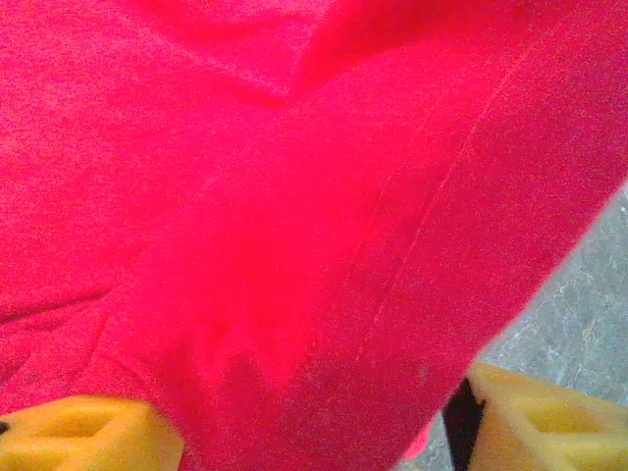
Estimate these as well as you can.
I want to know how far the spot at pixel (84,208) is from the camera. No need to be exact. About 16 centimetres from the camera.
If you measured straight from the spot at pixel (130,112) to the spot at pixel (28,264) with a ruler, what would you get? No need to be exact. Approximately 8 centimetres.
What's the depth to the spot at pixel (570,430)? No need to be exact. Approximately 7 centimetres.
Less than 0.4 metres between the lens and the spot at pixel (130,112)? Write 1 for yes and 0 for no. 1
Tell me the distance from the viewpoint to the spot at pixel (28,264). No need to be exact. Estimated at 14 centimetres.
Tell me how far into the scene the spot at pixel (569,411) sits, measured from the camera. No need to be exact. Depth: 7 centimetres.
